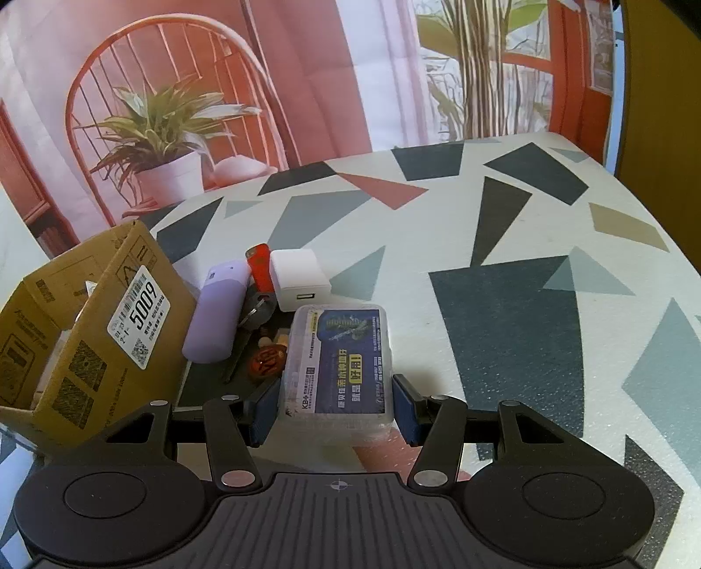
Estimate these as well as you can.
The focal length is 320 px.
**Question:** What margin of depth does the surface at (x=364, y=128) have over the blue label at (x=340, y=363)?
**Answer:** 0.287 meters more distance.

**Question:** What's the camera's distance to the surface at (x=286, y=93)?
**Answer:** Looks like 0.386 meters.

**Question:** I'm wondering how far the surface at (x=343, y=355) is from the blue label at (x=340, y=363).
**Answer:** Best guess: 0.004 meters.

